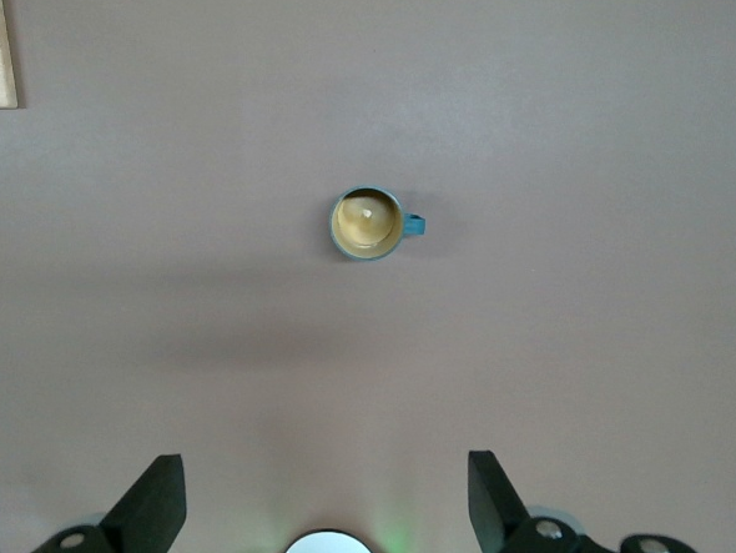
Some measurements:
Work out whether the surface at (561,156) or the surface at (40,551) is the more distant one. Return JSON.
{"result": "surface at (561,156)"}
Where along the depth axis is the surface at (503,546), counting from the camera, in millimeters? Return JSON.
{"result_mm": 109}
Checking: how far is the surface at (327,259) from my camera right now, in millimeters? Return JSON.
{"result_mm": 632}
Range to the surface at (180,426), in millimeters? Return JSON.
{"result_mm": 681}
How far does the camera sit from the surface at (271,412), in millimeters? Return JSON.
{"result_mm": 675}
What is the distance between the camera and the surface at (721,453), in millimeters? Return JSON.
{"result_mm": 677}
